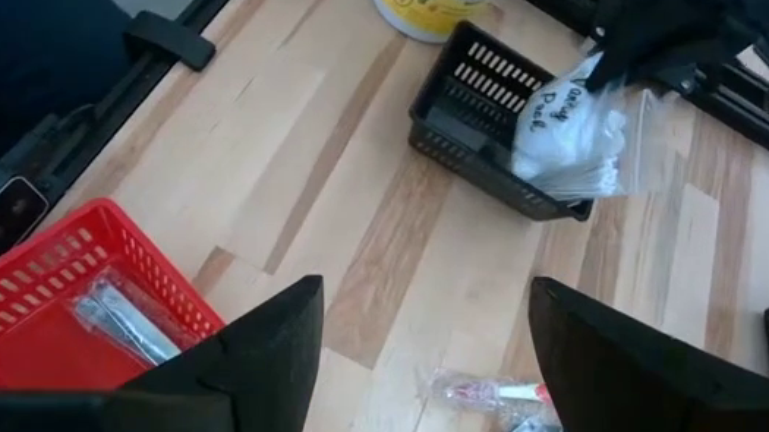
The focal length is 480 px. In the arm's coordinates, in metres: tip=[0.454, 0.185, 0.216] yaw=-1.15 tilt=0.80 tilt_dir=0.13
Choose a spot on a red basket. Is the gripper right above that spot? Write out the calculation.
Red basket: at (3, 337)
Going straight down, the gripper lands at: (299, 370)
Error right in the image: about -0.167 m
Error up in the image: about 0.011 m
Image right, in the arm's axes = (cos(yaw), sin(yaw)) = (cos(-1.15), sin(-1.15)) = (0.408, -0.913)
Image up, in the arm's axes = (-sin(yaw), cos(yaw)) = (0.913, 0.408)
Move = error right * image right + error up * image up = -0.167 * (0.408, -0.913) + 0.011 * (0.913, 0.408) = (-0.058, 0.157) m
New position = tip + move = (0.454, 0.185) + (-0.058, 0.157) = (0.396, 0.342) m
Length of the move = sqrt((-0.058)^2 + 0.157^2) = 0.167 m
Lined up (within 0.02 m)? 0.167 >= 0.02, so no
